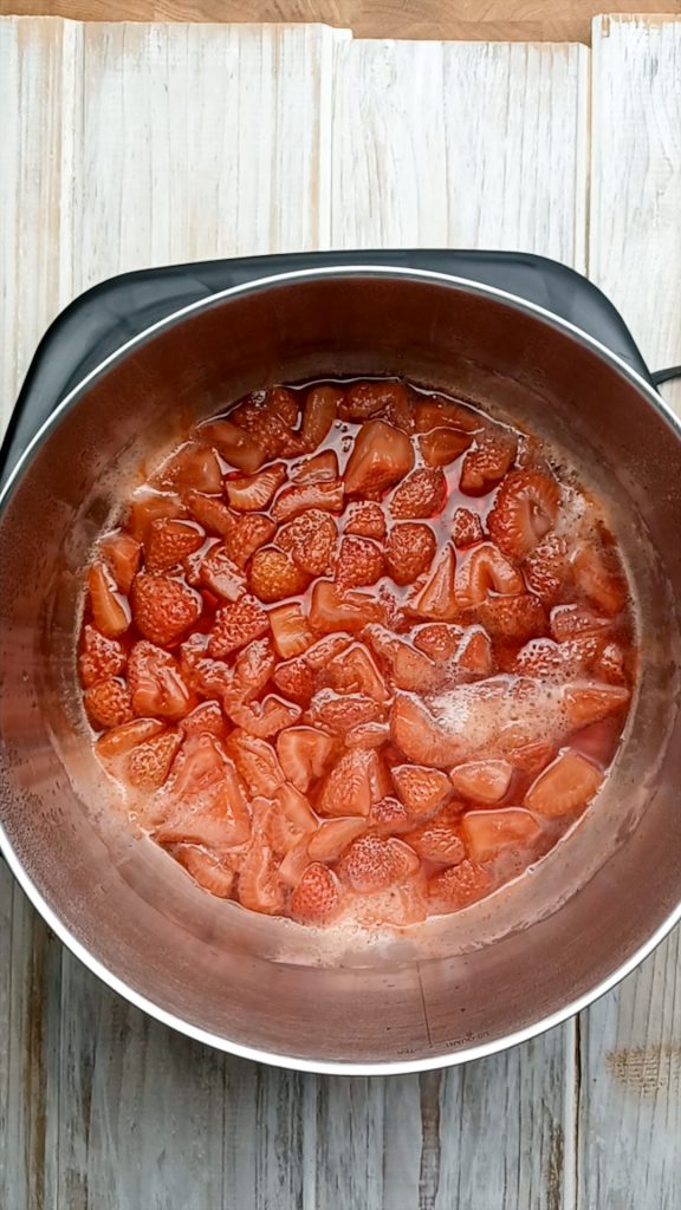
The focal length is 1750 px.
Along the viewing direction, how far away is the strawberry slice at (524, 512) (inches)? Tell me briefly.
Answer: Around 26.0 inches.
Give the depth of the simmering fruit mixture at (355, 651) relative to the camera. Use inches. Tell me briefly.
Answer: The depth is 25.8 inches.
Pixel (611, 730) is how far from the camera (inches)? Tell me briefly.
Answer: Looks like 26.4 inches.
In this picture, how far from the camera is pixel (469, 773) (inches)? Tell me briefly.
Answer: Roughly 25.9 inches.
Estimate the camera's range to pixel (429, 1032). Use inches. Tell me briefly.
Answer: Roughly 24.4 inches.
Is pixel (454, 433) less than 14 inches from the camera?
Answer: No
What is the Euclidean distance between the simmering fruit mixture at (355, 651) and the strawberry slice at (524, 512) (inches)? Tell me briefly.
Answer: Straight line: 3.3 inches.
